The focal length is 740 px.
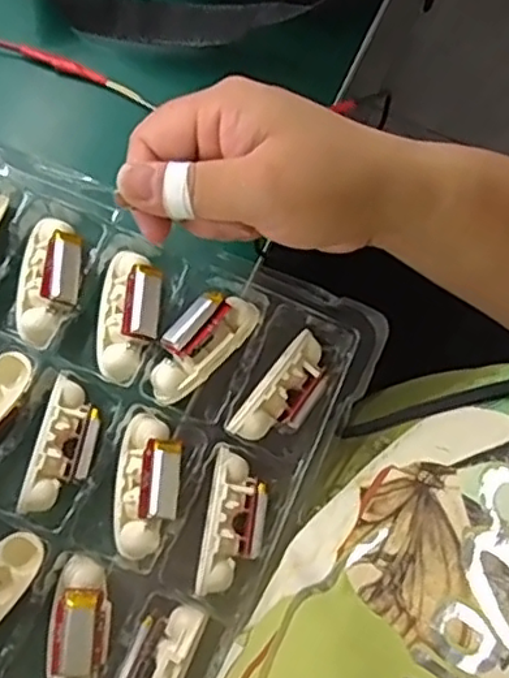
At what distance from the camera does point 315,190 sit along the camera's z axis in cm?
28.0

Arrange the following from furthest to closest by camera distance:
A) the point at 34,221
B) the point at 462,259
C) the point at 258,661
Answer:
the point at 34,221
the point at 462,259
the point at 258,661

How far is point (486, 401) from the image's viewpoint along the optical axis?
0.275 metres

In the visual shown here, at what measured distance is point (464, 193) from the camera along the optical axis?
0.310m

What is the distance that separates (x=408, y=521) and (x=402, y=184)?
0.432 feet

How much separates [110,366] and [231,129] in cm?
13.3

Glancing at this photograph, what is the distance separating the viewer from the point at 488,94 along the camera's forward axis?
1.259 meters

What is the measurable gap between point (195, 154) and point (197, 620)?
205mm

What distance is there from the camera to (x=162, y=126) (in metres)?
0.298

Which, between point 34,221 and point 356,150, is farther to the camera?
point 34,221

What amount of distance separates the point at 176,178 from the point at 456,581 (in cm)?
17.8

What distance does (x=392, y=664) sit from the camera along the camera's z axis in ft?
0.757

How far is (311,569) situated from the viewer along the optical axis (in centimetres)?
27.1

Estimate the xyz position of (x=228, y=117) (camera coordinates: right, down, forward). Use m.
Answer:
(-0.010, -0.088, 0.288)

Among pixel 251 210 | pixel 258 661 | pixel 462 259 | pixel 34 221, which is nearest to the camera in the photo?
pixel 258 661

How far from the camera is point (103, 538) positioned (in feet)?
1.171

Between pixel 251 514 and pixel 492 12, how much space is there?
1044mm

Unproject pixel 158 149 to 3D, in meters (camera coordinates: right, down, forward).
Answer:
(-0.040, -0.078, 0.301)

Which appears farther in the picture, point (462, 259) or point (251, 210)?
point (462, 259)

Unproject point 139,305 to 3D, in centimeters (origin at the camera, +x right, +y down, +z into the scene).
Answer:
(-5.5, -1.6, 35.1)

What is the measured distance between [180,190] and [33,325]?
0.116 metres

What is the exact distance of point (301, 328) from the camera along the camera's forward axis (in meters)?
0.378

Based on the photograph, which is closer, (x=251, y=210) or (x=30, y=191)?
(x=251, y=210)
